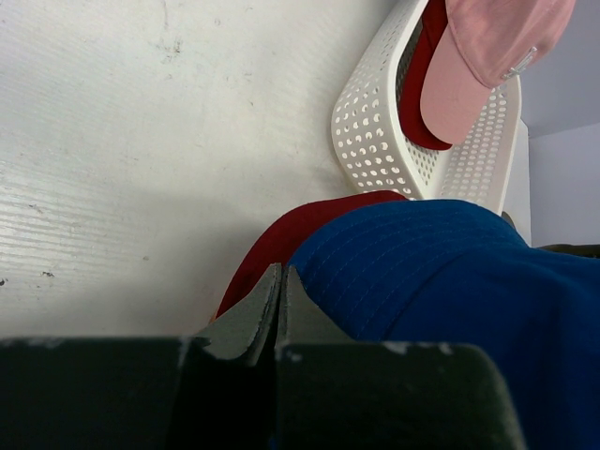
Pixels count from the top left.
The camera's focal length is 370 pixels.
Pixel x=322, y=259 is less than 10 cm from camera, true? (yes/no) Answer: No
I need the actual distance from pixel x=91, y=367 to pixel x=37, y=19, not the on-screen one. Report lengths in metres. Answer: Roughly 0.244 m in a straight line.
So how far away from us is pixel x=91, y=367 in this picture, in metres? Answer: I'd say 0.031 m.
